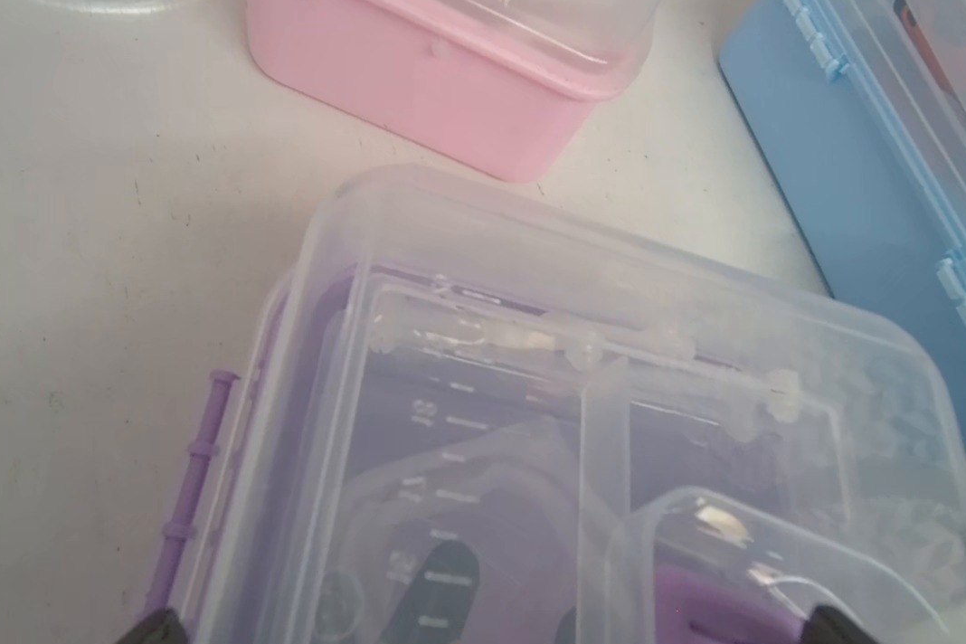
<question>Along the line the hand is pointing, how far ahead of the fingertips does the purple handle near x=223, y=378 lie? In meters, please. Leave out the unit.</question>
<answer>0.103</answer>
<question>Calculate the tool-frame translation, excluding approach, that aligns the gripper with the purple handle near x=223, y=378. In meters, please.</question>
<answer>left 0.075, down 0.033</answer>
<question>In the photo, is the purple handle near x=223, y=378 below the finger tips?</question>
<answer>no</answer>
